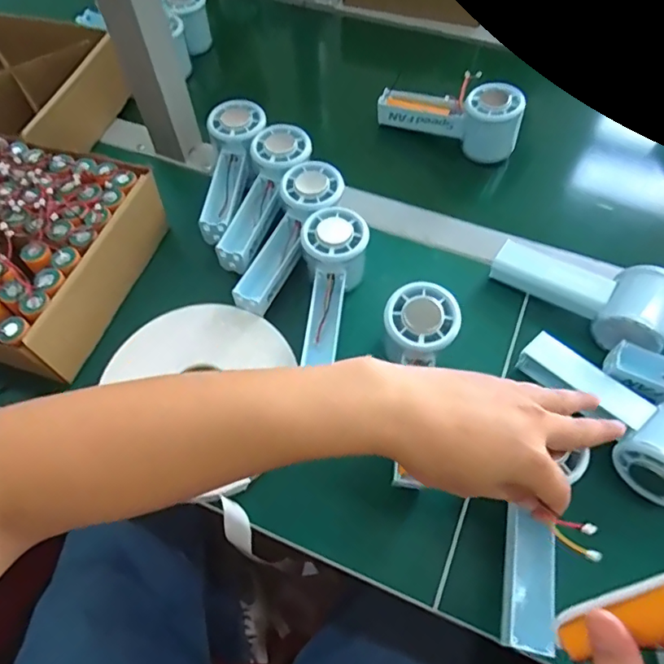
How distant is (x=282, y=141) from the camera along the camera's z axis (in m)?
0.484

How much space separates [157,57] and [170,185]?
0.142 m

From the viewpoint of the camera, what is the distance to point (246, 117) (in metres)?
0.500

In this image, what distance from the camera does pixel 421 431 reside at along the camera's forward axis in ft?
0.951

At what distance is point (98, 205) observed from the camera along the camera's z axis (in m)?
0.428

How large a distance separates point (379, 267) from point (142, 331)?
21.6 cm

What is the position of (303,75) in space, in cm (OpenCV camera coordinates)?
(-4.8, -42.4, 84.4)

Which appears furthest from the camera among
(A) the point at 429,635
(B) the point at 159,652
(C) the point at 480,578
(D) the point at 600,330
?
(A) the point at 429,635

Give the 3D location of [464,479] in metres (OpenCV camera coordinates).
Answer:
(0.076, 0.085, 0.295)

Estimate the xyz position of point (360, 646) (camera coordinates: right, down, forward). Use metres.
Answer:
(0.027, 0.307, 0.499)

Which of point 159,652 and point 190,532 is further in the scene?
point 190,532

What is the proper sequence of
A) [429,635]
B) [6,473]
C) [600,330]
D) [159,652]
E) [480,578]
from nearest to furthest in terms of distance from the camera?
[6,473] → [480,578] → [600,330] → [159,652] → [429,635]

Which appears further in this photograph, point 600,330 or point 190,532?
point 190,532

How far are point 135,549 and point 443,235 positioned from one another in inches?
17.63

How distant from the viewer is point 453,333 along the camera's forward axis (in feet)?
1.265

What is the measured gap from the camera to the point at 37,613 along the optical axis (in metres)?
0.498

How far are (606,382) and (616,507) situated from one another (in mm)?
99

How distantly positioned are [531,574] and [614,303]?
0.718 ft

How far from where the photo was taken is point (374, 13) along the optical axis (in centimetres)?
68.6

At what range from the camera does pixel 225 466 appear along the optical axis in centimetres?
28.1

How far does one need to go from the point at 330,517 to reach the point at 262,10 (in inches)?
32.86

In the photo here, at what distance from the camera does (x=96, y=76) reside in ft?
1.731
